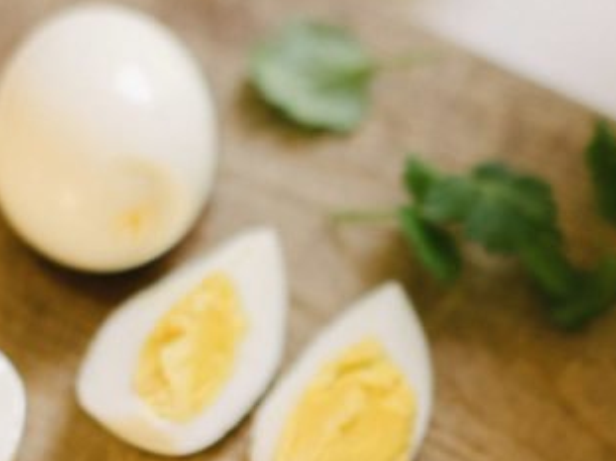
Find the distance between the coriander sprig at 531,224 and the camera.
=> 24.3 inches
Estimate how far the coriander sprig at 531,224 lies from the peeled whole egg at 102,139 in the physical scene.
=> 3.5 inches
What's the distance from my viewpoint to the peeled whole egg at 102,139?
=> 23.8 inches
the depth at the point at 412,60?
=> 25.9 inches
